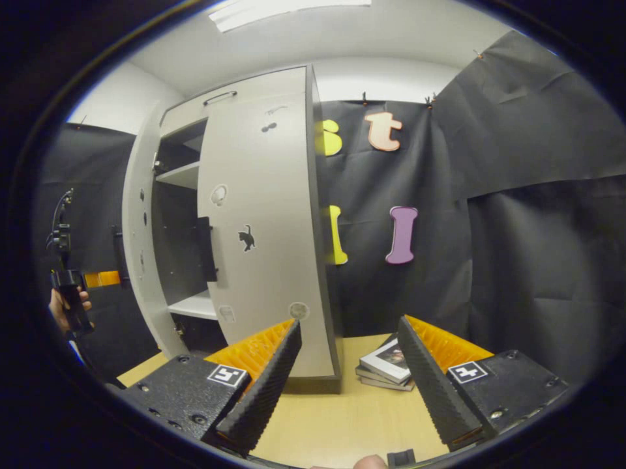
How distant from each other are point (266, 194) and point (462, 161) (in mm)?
839

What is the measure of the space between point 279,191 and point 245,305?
0.31 meters

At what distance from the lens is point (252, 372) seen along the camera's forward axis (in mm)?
80

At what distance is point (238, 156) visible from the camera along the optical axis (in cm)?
44.7

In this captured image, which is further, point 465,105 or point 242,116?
point 465,105

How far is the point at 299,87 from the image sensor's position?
0.42m

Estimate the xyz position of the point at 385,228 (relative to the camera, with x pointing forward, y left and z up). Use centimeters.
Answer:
(91.3, -32.7, 3.3)

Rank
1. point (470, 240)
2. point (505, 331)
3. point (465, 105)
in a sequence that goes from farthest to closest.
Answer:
1. point (470, 240)
2. point (465, 105)
3. point (505, 331)

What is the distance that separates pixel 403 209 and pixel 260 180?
0.70 m

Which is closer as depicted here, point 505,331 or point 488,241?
point 505,331

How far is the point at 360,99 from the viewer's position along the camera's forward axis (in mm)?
951

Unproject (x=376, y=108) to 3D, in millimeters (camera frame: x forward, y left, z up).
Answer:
(932, -321, 807)

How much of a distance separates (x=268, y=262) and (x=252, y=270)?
0.05 metres

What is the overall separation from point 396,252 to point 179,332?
96.2cm

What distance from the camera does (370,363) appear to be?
1.564 ft

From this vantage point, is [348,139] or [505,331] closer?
[505,331]

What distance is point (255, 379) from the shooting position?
74mm

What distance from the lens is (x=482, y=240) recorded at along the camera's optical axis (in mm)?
666

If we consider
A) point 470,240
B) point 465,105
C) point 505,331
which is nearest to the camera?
point 505,331

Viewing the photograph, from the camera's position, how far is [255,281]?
0.45m

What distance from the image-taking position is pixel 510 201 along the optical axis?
0.45m

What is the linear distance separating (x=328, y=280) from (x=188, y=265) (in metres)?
0.52

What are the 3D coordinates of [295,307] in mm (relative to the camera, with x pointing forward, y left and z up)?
(442, 43, -183)
